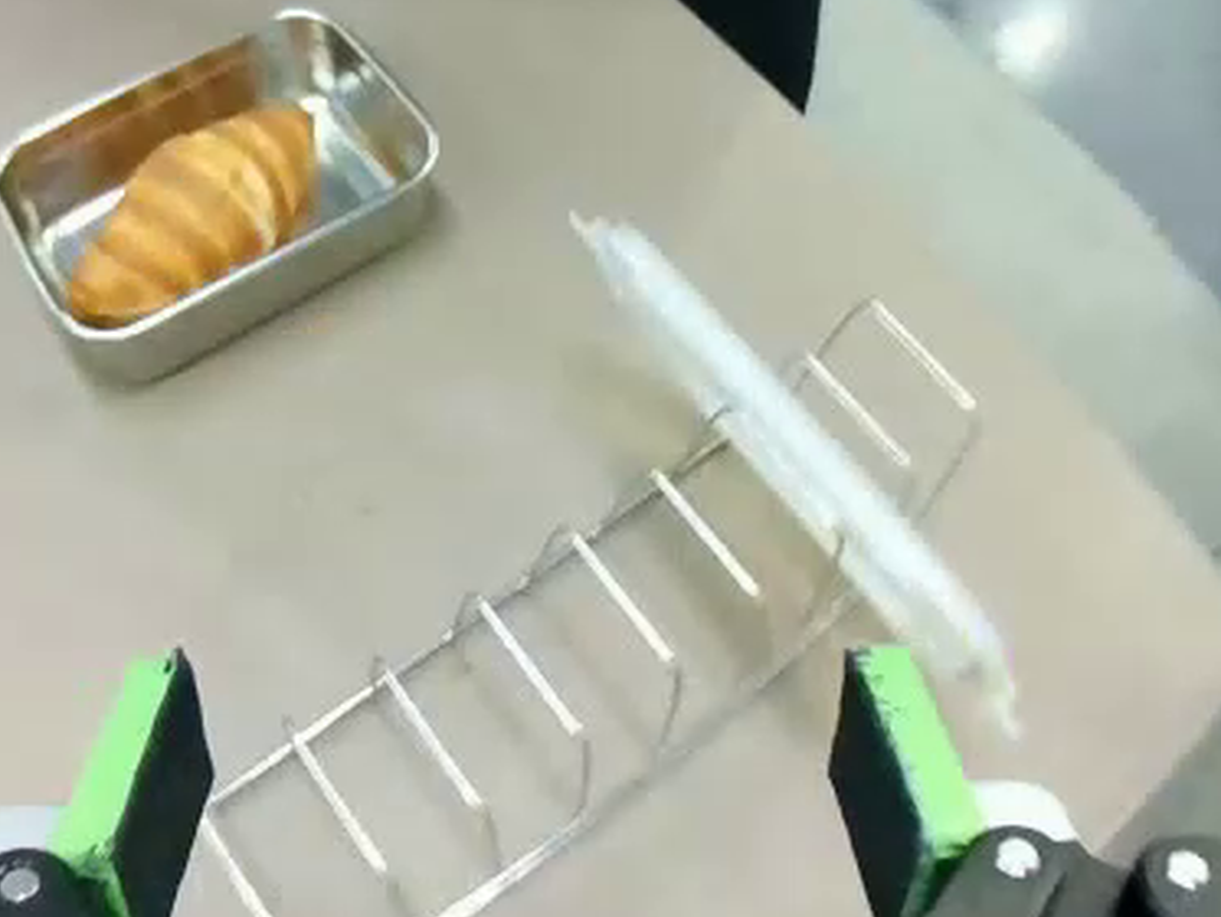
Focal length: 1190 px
the croissant real-world length: 12.6 cm.
